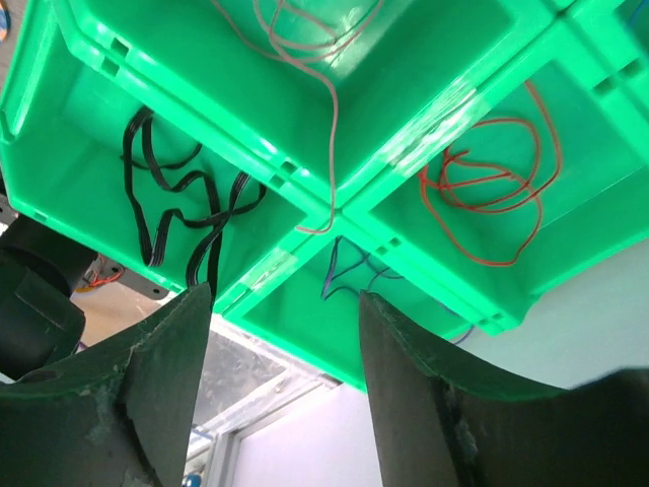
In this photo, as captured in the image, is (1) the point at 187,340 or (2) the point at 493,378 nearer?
(2) the point at 493,378

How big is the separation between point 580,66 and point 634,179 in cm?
15.2

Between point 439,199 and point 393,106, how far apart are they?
10.6 centimetres

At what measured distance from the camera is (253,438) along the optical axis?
1.887 feet

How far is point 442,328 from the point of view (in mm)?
353

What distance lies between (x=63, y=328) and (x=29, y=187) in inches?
3.40

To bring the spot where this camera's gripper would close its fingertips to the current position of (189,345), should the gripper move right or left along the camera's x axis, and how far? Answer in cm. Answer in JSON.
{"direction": "left", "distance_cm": 2.3}

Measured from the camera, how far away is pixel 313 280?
35.9 cm

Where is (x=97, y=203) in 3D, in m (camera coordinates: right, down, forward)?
(-0.143, -0.025, 0.266)

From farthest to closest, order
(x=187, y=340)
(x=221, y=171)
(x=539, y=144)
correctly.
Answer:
(x=221, y=171) > (x=539, y=144) > (x=187, y=340)

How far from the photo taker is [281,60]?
0.251m

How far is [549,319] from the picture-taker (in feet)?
1.066

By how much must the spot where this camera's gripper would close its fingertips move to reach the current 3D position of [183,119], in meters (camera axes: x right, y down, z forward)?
(-0.050, -0.074, 0.045)

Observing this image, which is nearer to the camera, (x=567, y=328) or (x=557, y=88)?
(x=557, y=88)

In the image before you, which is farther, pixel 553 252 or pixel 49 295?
pixel 553 252

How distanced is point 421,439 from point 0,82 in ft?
1.077

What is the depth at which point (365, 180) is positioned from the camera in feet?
0.704

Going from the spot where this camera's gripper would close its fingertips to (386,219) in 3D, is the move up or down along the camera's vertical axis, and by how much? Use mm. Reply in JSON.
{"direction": "up", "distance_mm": 30}

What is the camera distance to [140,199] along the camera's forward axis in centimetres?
28.9

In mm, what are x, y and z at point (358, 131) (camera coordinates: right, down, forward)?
(17, -59, 232)

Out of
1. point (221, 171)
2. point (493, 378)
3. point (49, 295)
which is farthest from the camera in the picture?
point (221, 171)

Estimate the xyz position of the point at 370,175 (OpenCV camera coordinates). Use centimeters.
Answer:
(2.2, -3.3, 21.3)

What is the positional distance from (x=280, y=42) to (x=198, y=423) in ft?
1.658

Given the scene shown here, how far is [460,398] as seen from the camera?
2.46 inches

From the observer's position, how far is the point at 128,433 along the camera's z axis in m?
0.073

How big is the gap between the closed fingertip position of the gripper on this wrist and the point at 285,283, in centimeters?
18.9

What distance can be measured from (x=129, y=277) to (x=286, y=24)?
0.253m
